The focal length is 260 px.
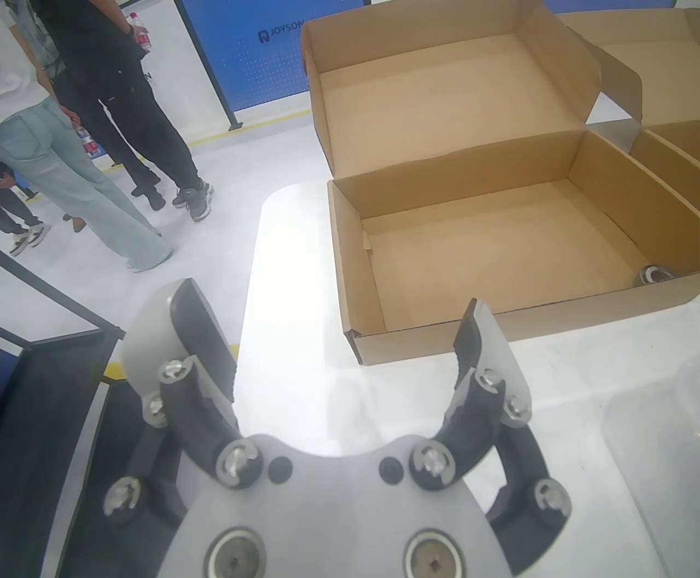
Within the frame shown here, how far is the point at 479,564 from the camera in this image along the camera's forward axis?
45mm

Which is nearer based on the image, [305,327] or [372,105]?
[305,327]

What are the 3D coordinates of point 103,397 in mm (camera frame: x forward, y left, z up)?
(1061, 1013, -465)

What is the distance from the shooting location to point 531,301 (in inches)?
9.88

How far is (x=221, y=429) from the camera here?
6.8 centimetres

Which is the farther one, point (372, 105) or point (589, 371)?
point (372, 105)

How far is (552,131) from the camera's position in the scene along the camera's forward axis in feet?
0.951

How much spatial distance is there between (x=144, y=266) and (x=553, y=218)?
1.860 metres

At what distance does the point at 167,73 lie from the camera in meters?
2.223

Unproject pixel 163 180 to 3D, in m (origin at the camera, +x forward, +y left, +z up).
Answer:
(2.198, 1.527, 0.934)

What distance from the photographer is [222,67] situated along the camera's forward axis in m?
2.221

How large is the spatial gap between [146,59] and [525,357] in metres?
3.384

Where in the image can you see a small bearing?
[653, 271]

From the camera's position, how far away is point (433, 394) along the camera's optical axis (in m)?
0.223

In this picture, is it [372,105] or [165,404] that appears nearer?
[165,404]

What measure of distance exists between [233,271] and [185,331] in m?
1.420

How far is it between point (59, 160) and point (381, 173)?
1.530 m

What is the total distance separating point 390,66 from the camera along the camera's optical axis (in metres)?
0.364
